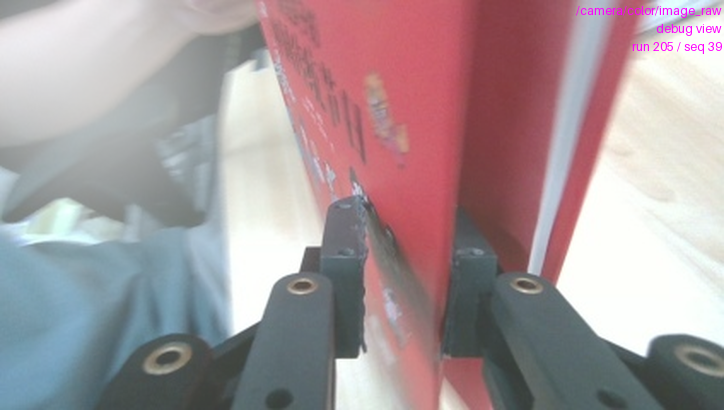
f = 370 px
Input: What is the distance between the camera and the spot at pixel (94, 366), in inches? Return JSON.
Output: {"value_in": 11.4}
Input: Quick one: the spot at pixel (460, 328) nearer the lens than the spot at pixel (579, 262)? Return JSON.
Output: {"value": true}
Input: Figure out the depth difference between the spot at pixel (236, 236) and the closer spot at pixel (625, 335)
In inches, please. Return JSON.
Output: {"value_in": 6.4}
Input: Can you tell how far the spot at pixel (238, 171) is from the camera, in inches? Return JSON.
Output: {"value_in": 16.9}
